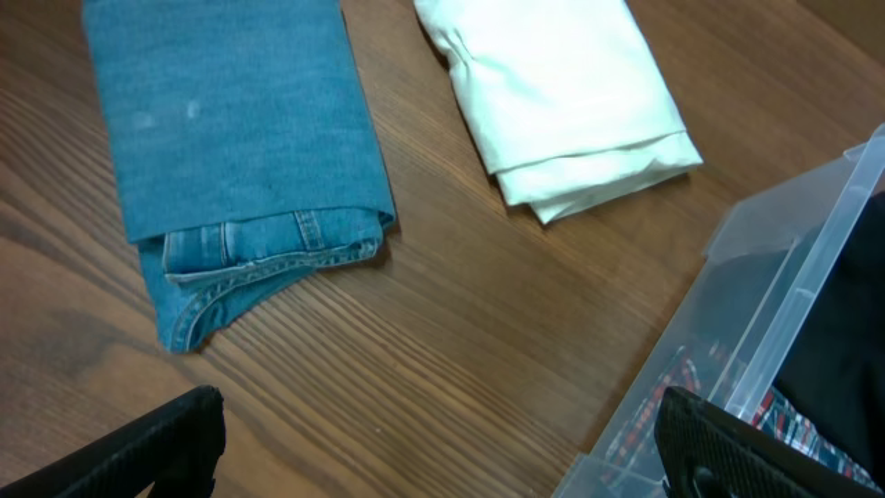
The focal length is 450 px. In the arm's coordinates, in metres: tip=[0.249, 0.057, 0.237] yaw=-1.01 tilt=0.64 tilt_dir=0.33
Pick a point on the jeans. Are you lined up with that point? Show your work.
Jeans: pixel (253, 188)
Spot straight below the gripper: (385, 347)
Offset right in the image ≈ -0.093 m
Offset up in the image ≈ 0.104 m
Image right, in the arm's axes = (cos(yaw), sin(yaw)) = (cos(-1.01), sin(-1.01)) = (0.532, -0.847)
Image up, in the arm's axes = (-sin(yaw), cos(yaw)) = (0.847, 0.532)
Move = offset right × image right + offset up × image up = -0.093 × (0.532, -0.847) + 0.104 × (0.847, 0.532) = (0.039, 0.134) m
New position = tip + move = (0.249, 0.057) + (0.039, 0.134) = (0.288, 0.191) m
Length of the move = √(0.039² + 0.134²) = 0.140 m
Lined up (within 0.02 m)? 0.140 ≥ 0.02, so no
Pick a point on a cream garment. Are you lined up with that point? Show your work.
Cream garment: pixel (567, 103)
Spot straight below the gripper: (385, 347)
Offset right in the image ≈ 0.134 m
Offset up in the image ≈ 0.190 m
Image right, in the arm's axes = (cos(yaw), sin(yaw)) = (cos(-1.01), sin(-1.01)) = (0.532, -0.847)
Image up, in the arm's axes = (-sin(yaw), cos(yaw)) = (0.847, 0.532)
Move = offset right × image right + offset up × image up = 0.134 × (0.532, -0.847) + 0.190 × (0.847, 0.532) = (0.232, -0.012) m
New position = tip + move = (0.249, 0.057) + (0.232, -0.012) = (0.481, 0.045) m
Length of the move = √(0.232² + (-0.012)²) = 0.232 m
Lined up (within 0.02 m)? 0.232 ≥ 0.02, so no
